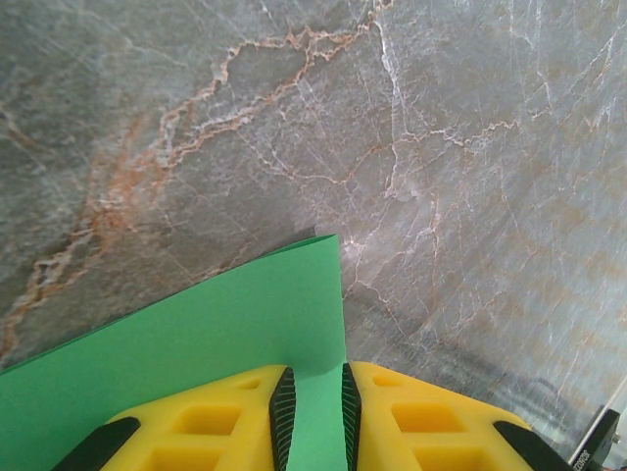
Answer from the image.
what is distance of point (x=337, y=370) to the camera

approx. 0.102 meters

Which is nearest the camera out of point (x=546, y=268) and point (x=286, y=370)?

point (x=286, y=370)

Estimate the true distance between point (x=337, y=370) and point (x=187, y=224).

approx. 0.059 meters

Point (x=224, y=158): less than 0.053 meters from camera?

no

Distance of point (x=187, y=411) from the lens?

approx. 0.069 meters

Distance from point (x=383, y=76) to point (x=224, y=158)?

approx. 0.043 meters

